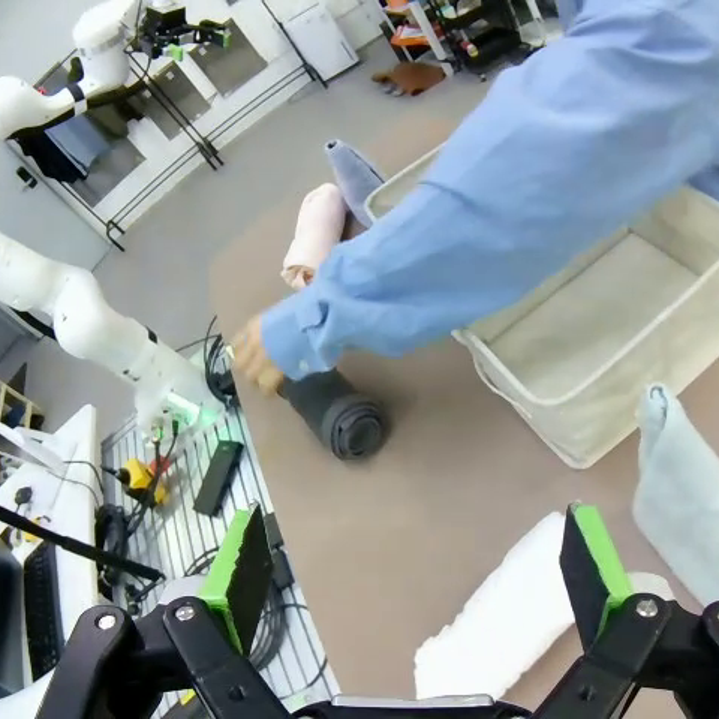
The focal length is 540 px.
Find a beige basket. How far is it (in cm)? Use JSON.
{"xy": [623, 295], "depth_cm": 62.7}
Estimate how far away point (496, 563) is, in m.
0.533
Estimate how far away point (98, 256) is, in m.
4.246
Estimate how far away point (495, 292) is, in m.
0.465
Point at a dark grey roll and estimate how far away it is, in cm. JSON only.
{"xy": [351, 426], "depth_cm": 63.2}
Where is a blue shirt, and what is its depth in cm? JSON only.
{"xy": [658, 96], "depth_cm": 34.8}
